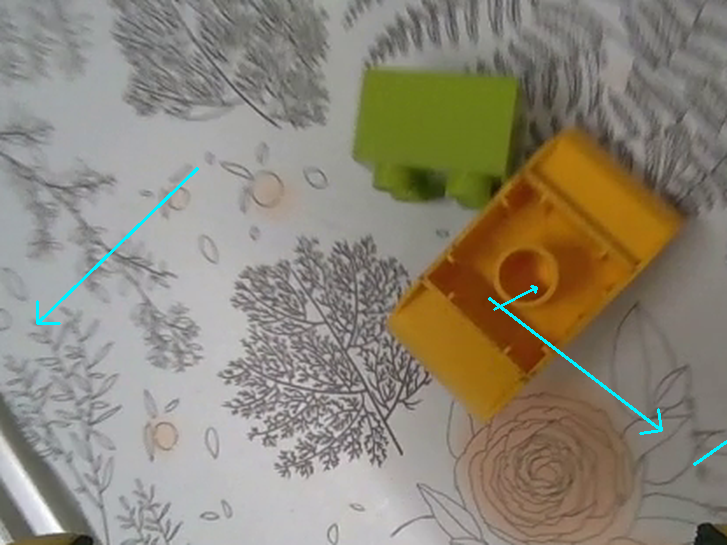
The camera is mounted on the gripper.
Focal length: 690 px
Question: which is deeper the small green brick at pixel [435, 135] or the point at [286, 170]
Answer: The point at [286, 170]

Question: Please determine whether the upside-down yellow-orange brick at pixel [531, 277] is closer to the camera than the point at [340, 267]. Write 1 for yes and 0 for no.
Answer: 1

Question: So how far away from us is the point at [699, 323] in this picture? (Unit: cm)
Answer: 15.0cm

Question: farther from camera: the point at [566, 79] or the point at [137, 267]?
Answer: The point at [137, 267]

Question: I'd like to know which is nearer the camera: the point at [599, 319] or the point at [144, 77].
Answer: The point at [599, 319]

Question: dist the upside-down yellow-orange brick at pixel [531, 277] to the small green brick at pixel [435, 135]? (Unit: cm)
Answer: 3.6cm

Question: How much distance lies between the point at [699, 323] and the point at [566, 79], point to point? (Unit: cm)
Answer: 6.4cm

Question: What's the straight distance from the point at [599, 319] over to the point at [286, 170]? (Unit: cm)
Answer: 8.6cm

